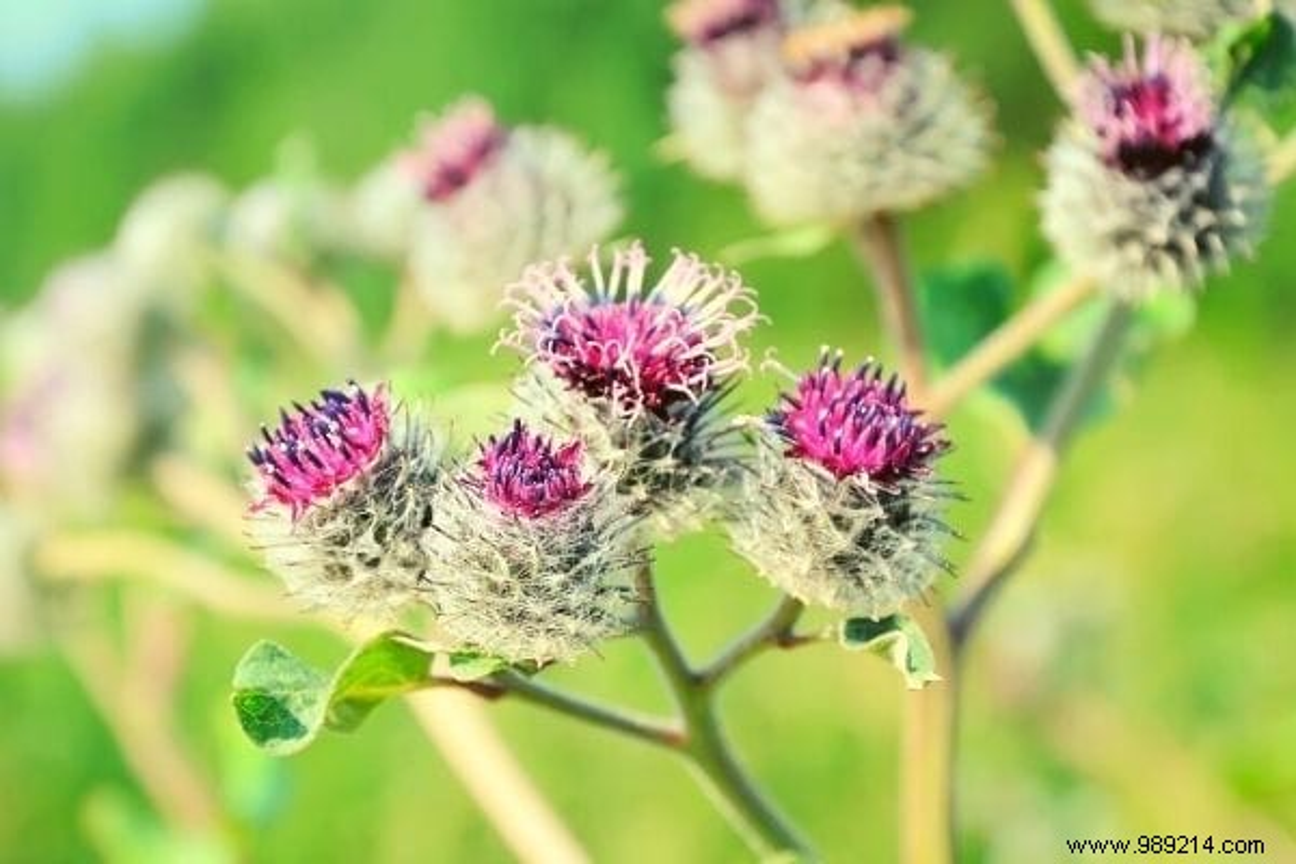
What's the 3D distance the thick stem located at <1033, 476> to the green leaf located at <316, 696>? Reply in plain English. Just about 10.4 cm.
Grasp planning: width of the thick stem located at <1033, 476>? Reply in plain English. My estimate is 0.5 cm.
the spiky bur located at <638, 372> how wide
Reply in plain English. 2.5 cm or so.
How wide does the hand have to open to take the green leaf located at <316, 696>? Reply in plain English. That'd be about 1.0 cm.
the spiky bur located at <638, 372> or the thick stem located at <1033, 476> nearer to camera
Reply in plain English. The closer one is the spiky bur.
